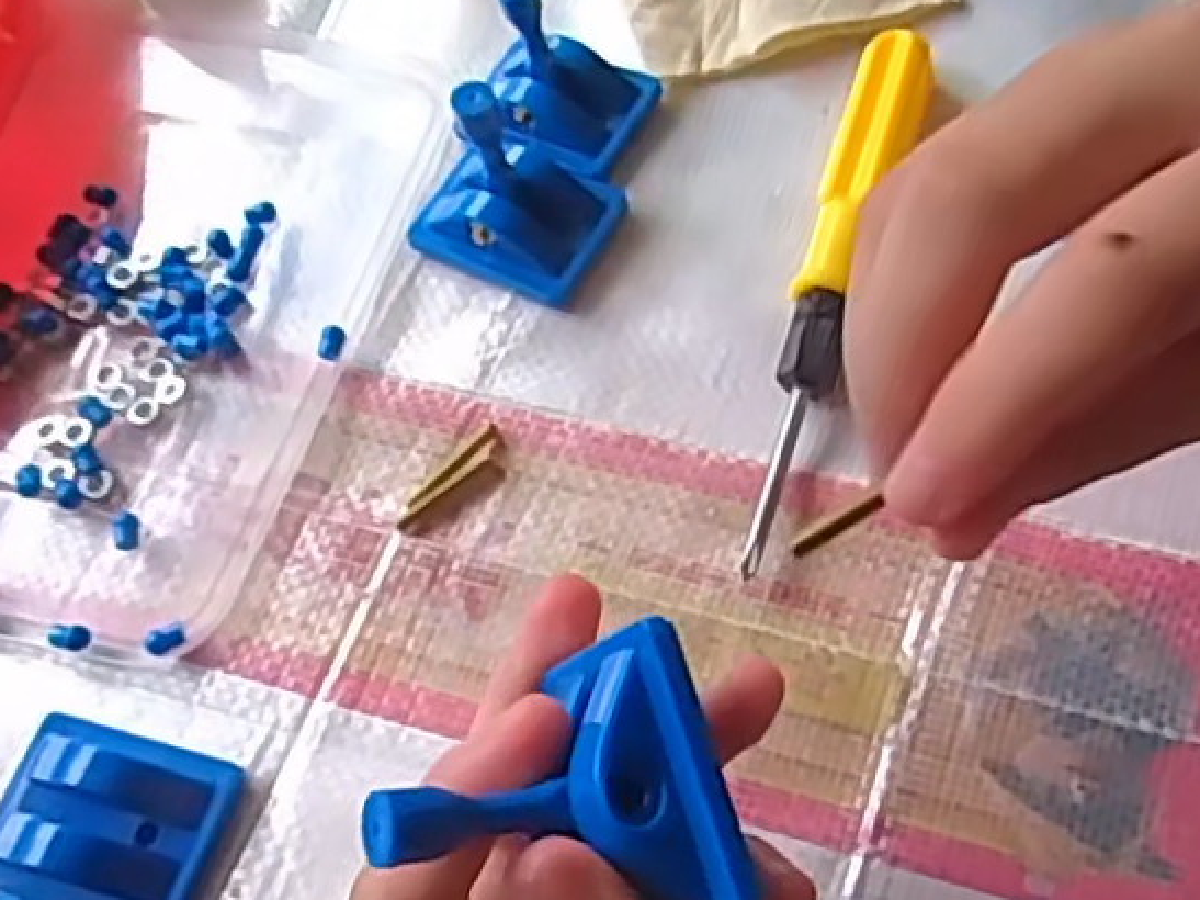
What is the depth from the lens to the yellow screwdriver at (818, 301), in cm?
28.7
